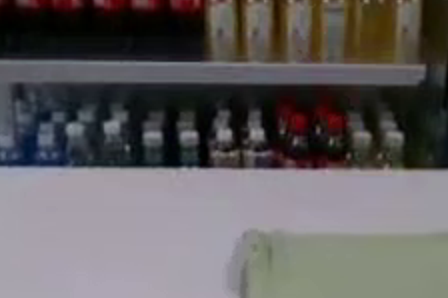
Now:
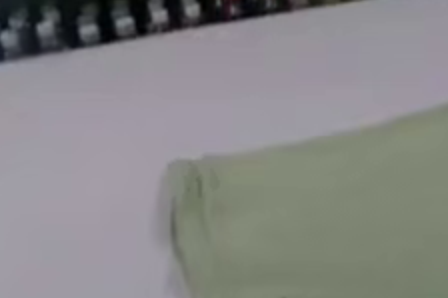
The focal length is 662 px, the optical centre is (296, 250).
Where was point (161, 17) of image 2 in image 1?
[225, 135]
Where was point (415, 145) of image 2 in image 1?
out of view
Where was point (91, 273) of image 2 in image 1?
out of view
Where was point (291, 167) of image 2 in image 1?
out of view
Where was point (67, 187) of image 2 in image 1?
out of view
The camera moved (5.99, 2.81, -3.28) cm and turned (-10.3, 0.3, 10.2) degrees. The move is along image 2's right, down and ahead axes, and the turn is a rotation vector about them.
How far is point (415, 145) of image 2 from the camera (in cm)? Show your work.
In image 1: out of view, so can't triangulate
Estimated depth ≈ 45.9 cm
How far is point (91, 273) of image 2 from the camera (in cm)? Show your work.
In image 1: out of view, so can't triangulate
Estimated depth ≈ 39.2 cm
